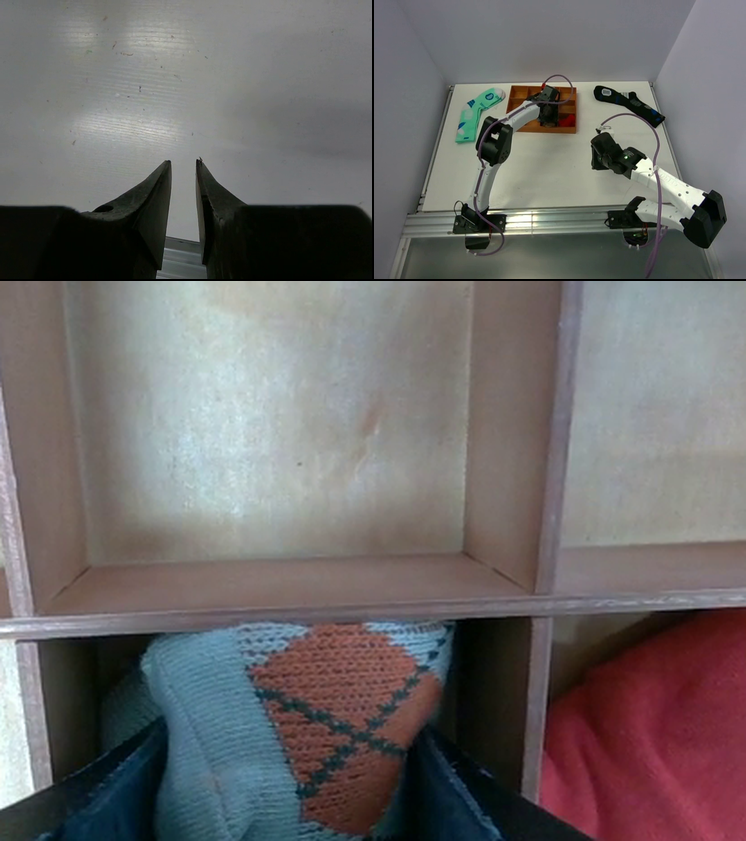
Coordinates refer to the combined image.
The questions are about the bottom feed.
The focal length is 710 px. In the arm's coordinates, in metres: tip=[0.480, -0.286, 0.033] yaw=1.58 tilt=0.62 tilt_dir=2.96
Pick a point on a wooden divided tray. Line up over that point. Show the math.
Wooden divided tray: at (290, 589)
Where the gripper would land: (295, 734)
Offset right in the image ≈ -0.003 m
Offset up in the image ≈ 0.034 m
Image right, in the arm's axes = (cos(yaw), sin(yaw)) = (cos(1.58), sin(1.58)) = (-0.009, 1.000)
Image up, in the arm's axes = (-sin(yaw), cos(yaw)) = (-1.000, -0.009)
Move = offset right * image right + offset up * image up = -0.003 * (-0.009, 1.000) + 0.034 * (-1.000, -0.009) = (-0.034, -0.003) m
Goal = tip + move = (0.480, -0.286) + (-0.034, -0.003) = (0.446, -0.289) m
Distance to move = sqrt((-0.034)^2 + (-0.003)^2) = 0.034 m
Lined up before the move (within 0.02 m)? 0.034 >= 0.02, so no
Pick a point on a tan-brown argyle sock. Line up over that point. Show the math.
Tan-brown argyle sock: at (290, 827)
Where the gripper would land: (295, 734)
Offset right in the image ≈ -0.004 m
Offset up in the image ≈ -0.002 m
Image right, in the arm's axes = (cos(yaw), sin(yaw)) = (cos(1.58), sin(1.58)) = (-0.009, 1.000)
Image up, in the arm's axes = (-sin(yaw), cos(yaw)) = (-1.000, -0.009)
Move = offset right * image right + offset up * image up = -0.004 * (-0.009, 1.000) + (-0.002) * (-1.000, -0.009) = (0.002, -0.004) m
Goal = tip + move = (0.480, -0.286) + (0.002, -0.004) = (0.482, -0.290) m
Distance to move = sqrt(0.002^2 + (-0.004)^2) = 0.004 m
Lined up before the move (within 0.02 m)? 0.004 < 0.02, so yes
